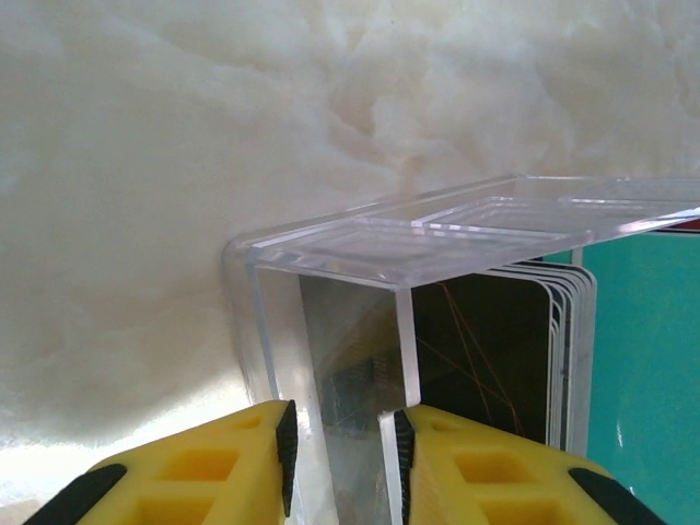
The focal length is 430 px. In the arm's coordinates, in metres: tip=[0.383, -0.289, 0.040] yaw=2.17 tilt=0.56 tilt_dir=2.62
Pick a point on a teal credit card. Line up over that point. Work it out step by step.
Teal credit card: at (645, 391)
Where the gripper would land: (333, 410)
Error right in the picture ≈ 0.076 m
Error up in the picture ≈ -0.001 m
Picture right, in the arm's axes = (cos(yaw), sin(yaw)) = (cos(2.17), sin(2.17)) = (-0.564, 0.826)
Picture up, in the arm's axes = (-sin(yaw), cos(yaw)) = (-0.826, -0.564)
Move = error right × picture right + error up × picture up = 0.076 × (-0.564, 0.826) + (-0.001) × (-0.826, -0.564) = (-0.042, 0.063) m
Target = tip + move = (0.383, -0.289) + (-0.042, 0.063) = (0.341, -0.226) m
Distance to move = √((-0.042)² + 0.063²) = 0.076 m
Already lined up (within 0.02 m)? 0.076 ≥ 0.02, so no
